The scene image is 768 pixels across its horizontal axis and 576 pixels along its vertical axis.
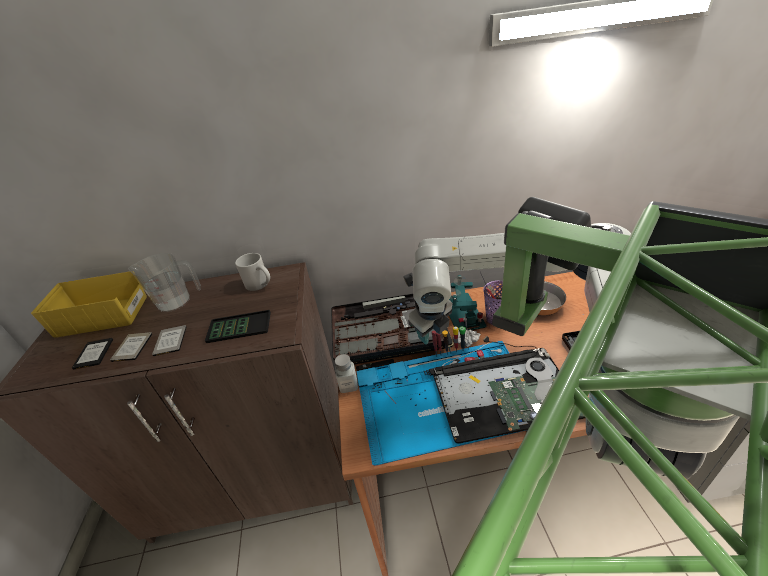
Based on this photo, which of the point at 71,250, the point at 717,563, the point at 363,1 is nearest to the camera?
the point at 717,563

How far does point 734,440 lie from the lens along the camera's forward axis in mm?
1227

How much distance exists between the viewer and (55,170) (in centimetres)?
110.7

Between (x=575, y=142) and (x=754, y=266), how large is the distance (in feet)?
3.27

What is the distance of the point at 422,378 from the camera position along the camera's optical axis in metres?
1.10

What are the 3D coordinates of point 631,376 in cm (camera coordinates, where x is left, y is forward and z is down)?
(-16.0, 25.9, 5.7)

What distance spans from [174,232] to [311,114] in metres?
0.57

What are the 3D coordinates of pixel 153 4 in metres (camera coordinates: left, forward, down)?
(0.533, 0.927, -0.656)

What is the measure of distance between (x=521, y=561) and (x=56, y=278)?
5.122 ft

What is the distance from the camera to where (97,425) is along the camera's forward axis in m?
1.10

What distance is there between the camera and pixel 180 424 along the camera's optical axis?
3.759ft

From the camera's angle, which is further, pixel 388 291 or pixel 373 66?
pixel 388 291

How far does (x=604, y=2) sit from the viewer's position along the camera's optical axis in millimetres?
1027

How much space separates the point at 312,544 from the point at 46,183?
1.47 m

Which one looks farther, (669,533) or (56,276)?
(669,533)

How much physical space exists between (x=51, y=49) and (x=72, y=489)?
5.033 feet

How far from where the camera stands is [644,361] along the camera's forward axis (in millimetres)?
380

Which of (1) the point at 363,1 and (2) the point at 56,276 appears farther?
(2) the point at 56,276

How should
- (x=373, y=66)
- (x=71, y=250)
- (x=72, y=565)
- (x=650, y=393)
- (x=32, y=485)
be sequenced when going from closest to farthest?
1. (x=650, y=393)
2. (x=373, y=66)
3. (x=71, y=250)
4. (x=32, y=485)
5. (x=72, y=565)

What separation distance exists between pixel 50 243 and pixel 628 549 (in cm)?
212.9

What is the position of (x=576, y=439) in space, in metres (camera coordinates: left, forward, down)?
(-0.820, 1.706, 0.645)

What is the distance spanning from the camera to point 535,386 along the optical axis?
1.03m

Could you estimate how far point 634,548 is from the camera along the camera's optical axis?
1.37 m
